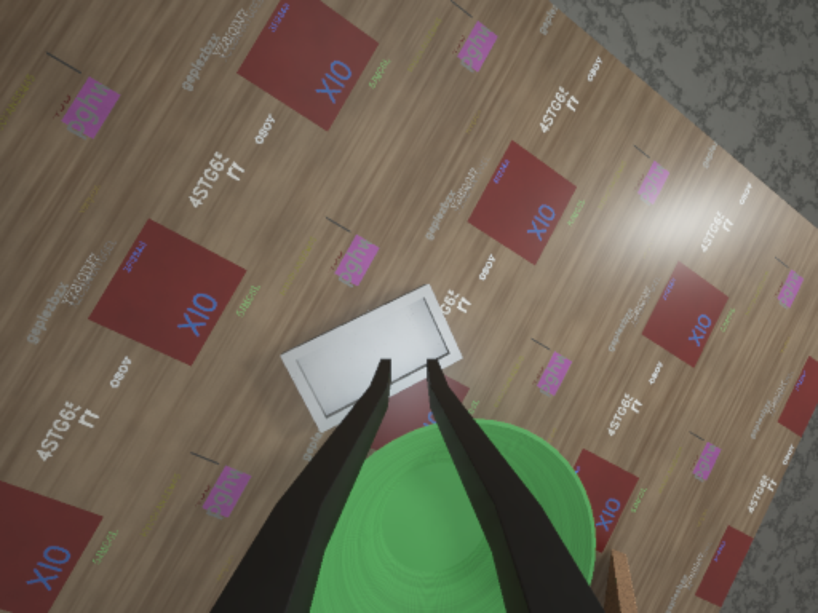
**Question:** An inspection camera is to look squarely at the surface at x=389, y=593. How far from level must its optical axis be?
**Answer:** 47°

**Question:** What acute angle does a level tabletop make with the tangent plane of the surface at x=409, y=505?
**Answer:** 0°

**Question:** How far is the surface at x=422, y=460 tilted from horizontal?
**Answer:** 42°

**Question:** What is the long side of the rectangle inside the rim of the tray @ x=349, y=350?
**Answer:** 10.9 cm

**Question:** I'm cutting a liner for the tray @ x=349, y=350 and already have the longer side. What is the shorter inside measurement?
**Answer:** 5.1 cm

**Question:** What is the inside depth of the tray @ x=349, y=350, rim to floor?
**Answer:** 0.8 cm

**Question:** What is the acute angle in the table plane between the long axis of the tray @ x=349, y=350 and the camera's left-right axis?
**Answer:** 25°

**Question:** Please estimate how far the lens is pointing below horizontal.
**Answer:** 78°

